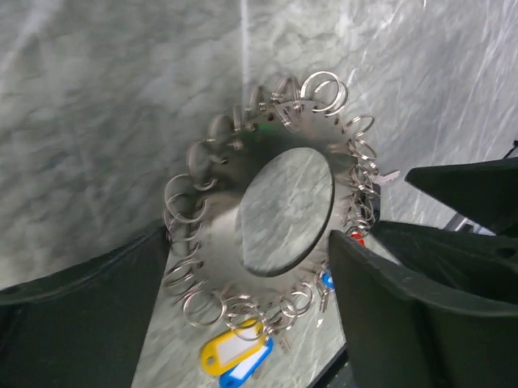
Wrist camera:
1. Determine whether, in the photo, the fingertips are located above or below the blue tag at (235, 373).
Above
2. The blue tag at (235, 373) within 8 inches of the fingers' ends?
Yep
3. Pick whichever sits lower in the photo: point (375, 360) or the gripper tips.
Point (375, 360)
